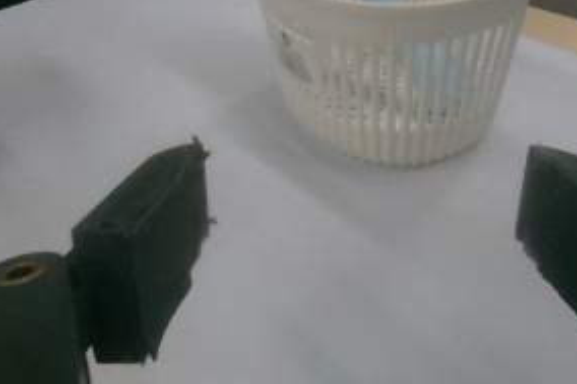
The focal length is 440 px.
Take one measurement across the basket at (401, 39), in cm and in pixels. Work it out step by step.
Actual size: about 13.4 cm
Opposite edges: (276, 62), (529, 1)
Apparent size = sqrt((529 - 276)^2 + (62 - 1)^2) = 260 px
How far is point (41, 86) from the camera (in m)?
0.347
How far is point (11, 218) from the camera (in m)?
0.246
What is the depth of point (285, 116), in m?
0.298
